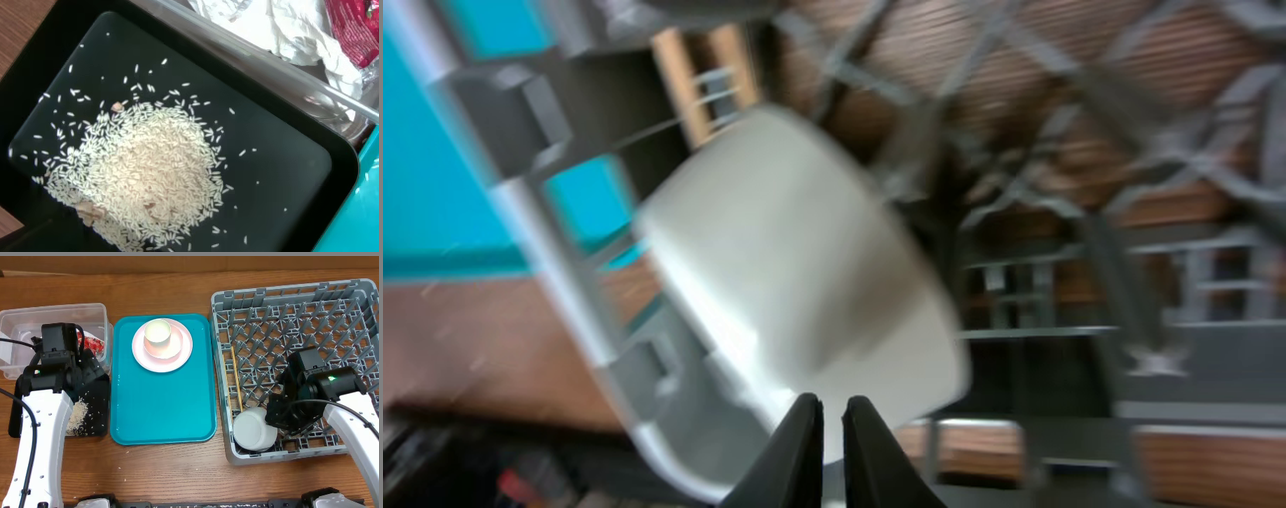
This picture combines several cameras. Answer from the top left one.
Q: How far must the end effector move forward until its tips are level with the rice near (141,170)? Tell me briefly.
A: Close to 15.2 cm.
Q: find the forward offset of the black tray near (299,165) from the fingertips along the approach axis
Tell me briefly.
A: Close to 14.7 cm.
Q: Please say if the black tray near (299,165) is on the left or right of the tool. Tell me briefly.
A: Right.
